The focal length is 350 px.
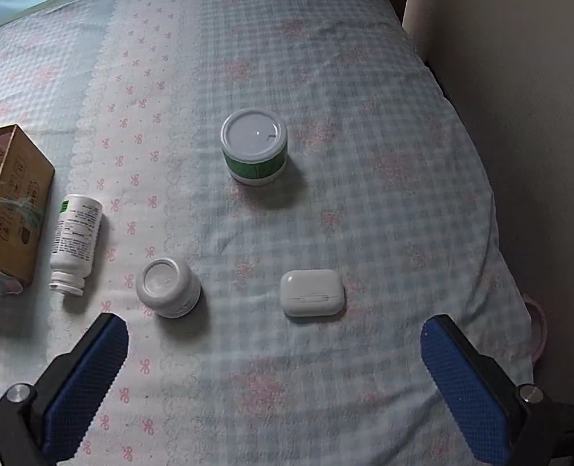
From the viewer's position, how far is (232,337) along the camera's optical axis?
1.032 feet

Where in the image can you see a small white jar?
[168, 280]

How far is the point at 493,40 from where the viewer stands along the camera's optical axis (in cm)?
45.8

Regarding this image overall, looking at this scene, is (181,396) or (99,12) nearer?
(181,396)

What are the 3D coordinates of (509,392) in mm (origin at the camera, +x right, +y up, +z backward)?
(57, -41, -69)

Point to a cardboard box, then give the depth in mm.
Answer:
(23, 194), 322 mm

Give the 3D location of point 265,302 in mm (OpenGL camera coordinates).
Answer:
(-21, -66, -329)

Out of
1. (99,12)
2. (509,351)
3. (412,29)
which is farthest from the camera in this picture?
(412,29)

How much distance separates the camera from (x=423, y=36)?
0.69m

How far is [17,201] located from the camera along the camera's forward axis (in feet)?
1.02

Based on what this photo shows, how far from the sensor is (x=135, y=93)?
433 mm

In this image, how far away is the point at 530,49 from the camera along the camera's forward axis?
38.1 centimetres

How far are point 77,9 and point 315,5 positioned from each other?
50.6 centimetres

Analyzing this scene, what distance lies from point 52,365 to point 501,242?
63.0cm

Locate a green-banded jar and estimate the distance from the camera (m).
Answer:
(255,155), 0.334 m

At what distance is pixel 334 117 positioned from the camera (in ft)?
1.33

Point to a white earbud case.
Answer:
(312, 292)

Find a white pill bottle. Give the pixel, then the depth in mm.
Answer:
[75,241], 316 mm

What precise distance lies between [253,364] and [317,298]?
0.08 metres

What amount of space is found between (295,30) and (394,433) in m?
0.54

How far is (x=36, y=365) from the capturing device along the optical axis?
29.3 cm

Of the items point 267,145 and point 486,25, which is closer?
point 267,145
